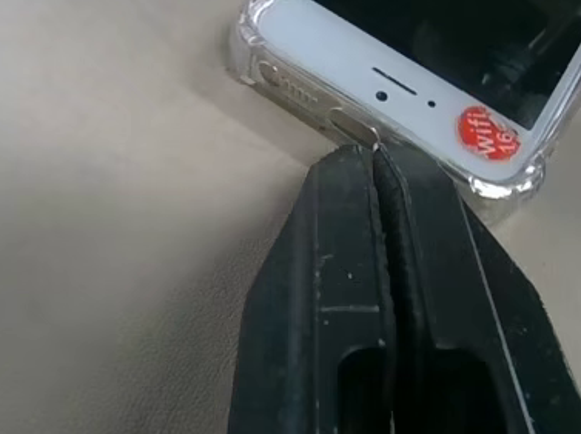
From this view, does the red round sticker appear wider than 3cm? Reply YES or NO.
NO

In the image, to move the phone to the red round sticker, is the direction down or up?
down

